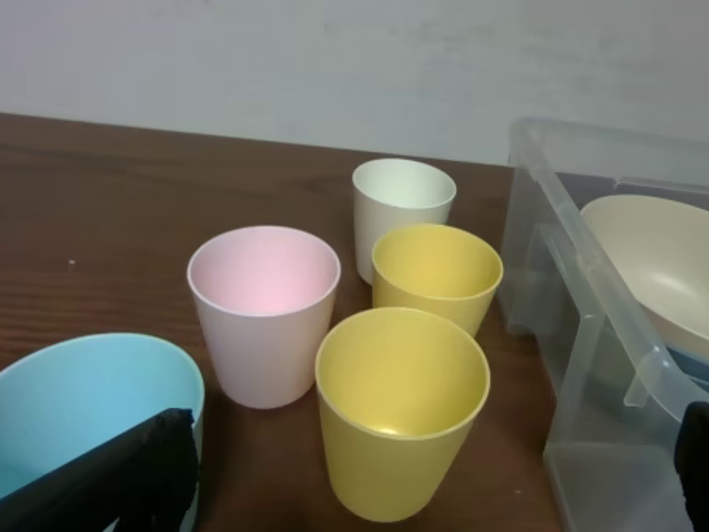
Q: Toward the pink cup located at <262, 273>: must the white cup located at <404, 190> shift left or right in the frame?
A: Left
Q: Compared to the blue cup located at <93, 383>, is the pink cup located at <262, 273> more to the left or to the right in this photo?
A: Right
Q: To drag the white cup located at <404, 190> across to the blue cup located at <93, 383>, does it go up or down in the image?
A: Down
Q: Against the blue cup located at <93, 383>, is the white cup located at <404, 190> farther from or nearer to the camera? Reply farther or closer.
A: Farther
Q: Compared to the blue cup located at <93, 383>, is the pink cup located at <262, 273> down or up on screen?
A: Up
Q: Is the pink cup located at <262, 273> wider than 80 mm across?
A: No
